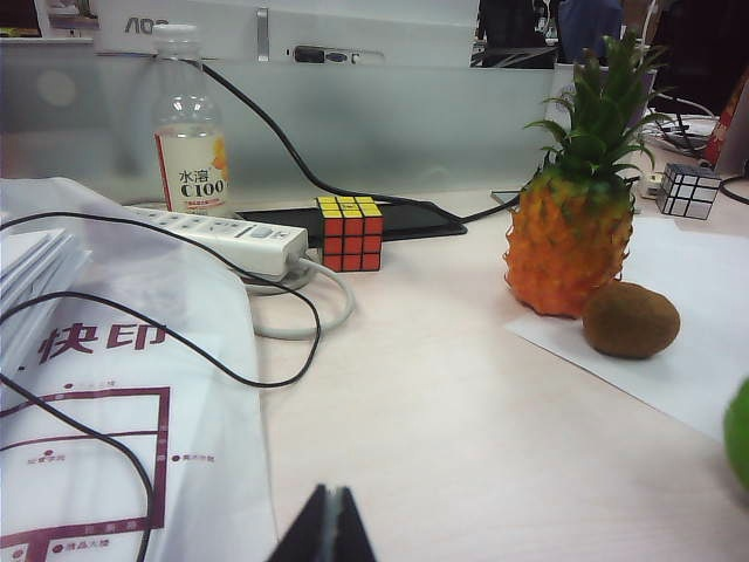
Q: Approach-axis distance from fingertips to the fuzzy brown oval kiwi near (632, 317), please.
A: 27.1 centimetres
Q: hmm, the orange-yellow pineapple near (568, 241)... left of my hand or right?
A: right
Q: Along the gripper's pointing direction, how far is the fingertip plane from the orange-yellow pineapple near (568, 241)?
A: 32.5 centimetres
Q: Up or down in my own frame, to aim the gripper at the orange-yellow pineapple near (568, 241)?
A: down
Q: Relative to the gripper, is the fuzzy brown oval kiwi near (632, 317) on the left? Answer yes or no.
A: no
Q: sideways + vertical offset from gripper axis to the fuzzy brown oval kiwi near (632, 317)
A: 19.1 centimetres to the right, 13.6 centimetres down
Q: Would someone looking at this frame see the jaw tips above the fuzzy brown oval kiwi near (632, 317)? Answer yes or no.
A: no
